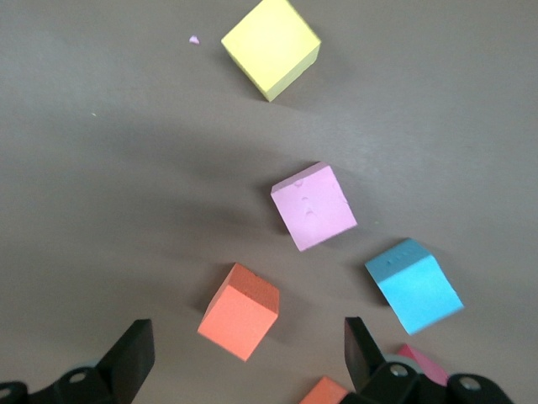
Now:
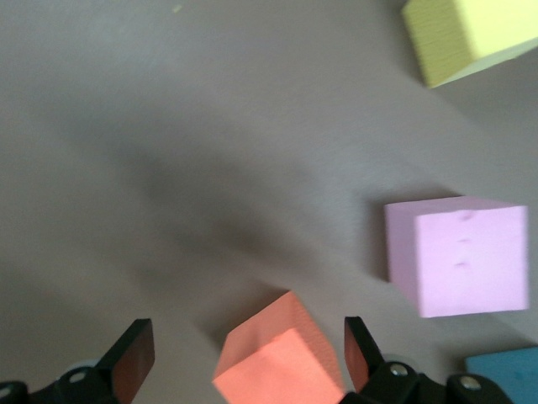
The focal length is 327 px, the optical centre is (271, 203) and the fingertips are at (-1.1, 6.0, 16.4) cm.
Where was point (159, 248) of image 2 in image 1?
[147, 265]
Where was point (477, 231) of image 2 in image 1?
[308, 190]
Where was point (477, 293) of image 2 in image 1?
[324, 225]
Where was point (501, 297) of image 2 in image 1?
[340, 222]
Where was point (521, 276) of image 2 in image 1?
[345, 206]
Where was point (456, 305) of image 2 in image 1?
[316, 237]
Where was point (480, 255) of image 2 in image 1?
[316, 203]
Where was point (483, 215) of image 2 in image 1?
[308, 180]
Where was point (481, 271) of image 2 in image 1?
[321, 212]
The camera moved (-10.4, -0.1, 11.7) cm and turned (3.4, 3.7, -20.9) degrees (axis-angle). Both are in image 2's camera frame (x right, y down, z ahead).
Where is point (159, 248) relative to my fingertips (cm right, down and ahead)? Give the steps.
Same point in image 1: (147, 265)
Lens distortion: small
Without the rotation = (147, 265) rotated by (-3.4, -3.7, 20.9) degrees = (103, 233)
Shift in x = 103 − 159 = -56 px
Pixels from centre = 103 − 271 = -168 px
Depth = (focal length × move right − pixels from centre × move ahead) ÷ shift = (327 × (-10.4) − (-168) × 11.7) ÷ (-56) = (-3400.8 − (-1965.6)) ÷ (-56) = -1435.2 ÷ (-56) = 25.6 cm
Right of the camera = (x − centre x) × depth ÷ focal length = (159 − 271) × 25.6 ÷ 327 = -8.8 cm
Down from the camera = (y − centre y) × depth ÷ focal length = (248 − 203) × 25.6 ÷ 327 = 3.5 cm
From the fingertips = (right, down, depth) − fingertips = (-8.8, 3.5, 25.6) − (-1.1, 6.0, 16.4) = (-7.7, -2.5, 9.2) cm
Between the fingers? no
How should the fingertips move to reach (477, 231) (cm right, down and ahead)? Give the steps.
Same point in image 1: (308, 190)
Lens distortion: small
Without the rotation = (308, 190) rotated by (-3.4, -3.7, 20.9) degrees = (286, 219)
Shift in x = 286 − 477 = -191 px
Pixels from centre = 286 − 271 = 15 px
Depth = (focal length × move right − pixels from centre × move ahead) ÷ shift = (327 × (-10.4) − 15 × 11.7) ÷ (-191) = (-3400.8 − 175.5) ÷ (-191) = -3576.3 ÷ (-191) = 18.7 cm
Right of the camera ≈ 11.9 cm
Down from the camera ≈ 1.7 cm
From the fingertips = (right, down, depth) − fingertips = (11.9, 1.7, 18.7) − (-1.1, 6.0, 16.4) = (13.0, -4.3, 2.3) cm
Between the fingers? no
